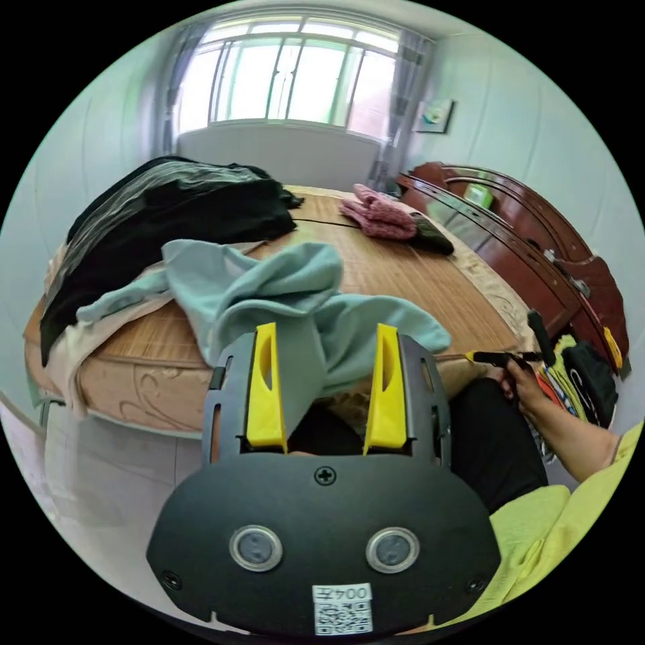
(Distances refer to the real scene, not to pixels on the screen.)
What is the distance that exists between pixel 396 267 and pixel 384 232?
286mm

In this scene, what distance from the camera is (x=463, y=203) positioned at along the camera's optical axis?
3.466 feet

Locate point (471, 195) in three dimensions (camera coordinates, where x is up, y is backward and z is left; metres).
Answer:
(1.079, -1.019, -1.192)

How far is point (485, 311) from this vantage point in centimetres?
65.9

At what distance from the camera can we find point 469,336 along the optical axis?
1.691ft

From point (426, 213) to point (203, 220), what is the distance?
1.779m

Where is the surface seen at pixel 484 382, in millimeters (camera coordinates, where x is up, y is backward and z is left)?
(-155, -411, -457)

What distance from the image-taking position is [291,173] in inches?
81.24

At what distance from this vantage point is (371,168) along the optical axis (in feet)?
6.953

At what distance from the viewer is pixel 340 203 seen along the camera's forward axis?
1.299 m

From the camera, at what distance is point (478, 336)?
52.4 centimetres

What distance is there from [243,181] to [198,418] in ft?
2.713

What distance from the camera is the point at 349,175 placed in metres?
2.170

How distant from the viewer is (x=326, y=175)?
2.152 metres

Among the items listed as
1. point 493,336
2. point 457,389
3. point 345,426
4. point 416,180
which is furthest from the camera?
point 416,180

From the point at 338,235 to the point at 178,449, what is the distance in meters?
1.303

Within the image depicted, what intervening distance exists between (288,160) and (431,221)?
6.737 ft

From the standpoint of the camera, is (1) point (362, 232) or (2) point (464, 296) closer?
(2) point (464, 296)

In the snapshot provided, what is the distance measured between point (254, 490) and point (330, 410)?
330mm

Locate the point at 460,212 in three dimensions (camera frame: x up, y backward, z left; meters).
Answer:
(0.906, -1.089, -1.068)

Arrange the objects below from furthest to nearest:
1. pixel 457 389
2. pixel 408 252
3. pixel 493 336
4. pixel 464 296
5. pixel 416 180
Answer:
pixel 416 180
pixel 408 252
pixel 464 296
pixel 493 336
pixel 457 389

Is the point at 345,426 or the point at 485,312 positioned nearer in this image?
the point at 345,426

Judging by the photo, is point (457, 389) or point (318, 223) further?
point (318, 223)
